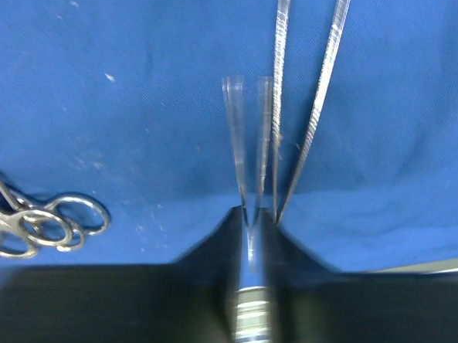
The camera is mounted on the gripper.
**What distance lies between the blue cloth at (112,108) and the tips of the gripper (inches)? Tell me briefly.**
My estimate: 3.0 in.

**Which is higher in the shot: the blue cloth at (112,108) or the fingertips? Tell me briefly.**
The blue cloth at (112,108) is higher in the shot.

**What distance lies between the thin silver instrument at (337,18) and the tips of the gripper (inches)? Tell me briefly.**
My estimate: 3.6 in.

